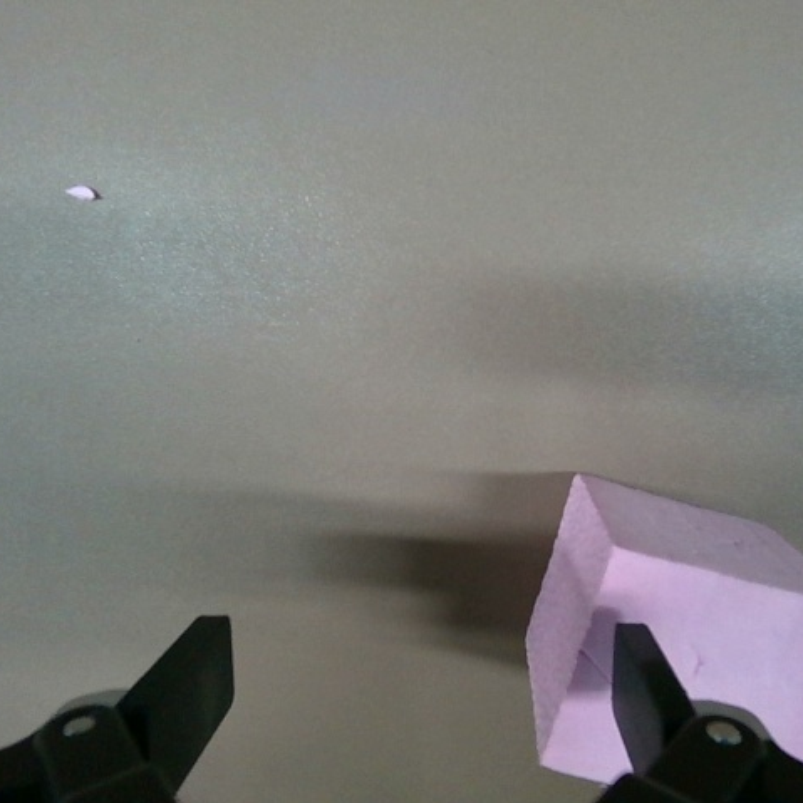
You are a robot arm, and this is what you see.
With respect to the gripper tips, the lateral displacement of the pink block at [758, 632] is 78 mm right.
